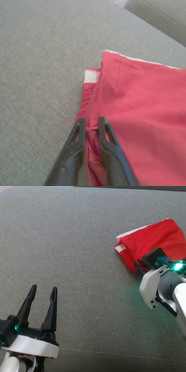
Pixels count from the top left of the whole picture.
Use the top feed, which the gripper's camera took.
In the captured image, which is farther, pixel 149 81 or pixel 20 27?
pixel 20 27

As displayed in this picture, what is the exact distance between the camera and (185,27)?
42.7 centimetres

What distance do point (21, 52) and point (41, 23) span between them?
0.226ft

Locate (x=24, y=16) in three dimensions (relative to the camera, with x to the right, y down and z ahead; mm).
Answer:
(-105, -118, 250)

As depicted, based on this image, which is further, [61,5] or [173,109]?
[61,5]

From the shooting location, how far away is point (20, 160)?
0.137 m

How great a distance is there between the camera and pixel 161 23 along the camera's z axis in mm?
448

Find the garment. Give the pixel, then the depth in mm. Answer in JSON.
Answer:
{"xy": [172, 115], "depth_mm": 131}

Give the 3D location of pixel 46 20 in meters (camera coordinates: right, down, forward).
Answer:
(-0.073, -0.112, 0.254)

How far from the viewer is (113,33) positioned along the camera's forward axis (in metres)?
0.266

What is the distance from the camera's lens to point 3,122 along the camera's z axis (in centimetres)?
15.4

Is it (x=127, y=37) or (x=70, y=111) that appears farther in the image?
(x=127, y=37)

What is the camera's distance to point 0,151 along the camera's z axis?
5.47 inches

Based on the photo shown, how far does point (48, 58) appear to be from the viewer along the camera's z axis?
0.207m

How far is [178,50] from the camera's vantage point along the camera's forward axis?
0.285 meters

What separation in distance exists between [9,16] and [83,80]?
0.160 metres

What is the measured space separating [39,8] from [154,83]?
22.6 cm

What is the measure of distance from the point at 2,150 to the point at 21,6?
0.233m
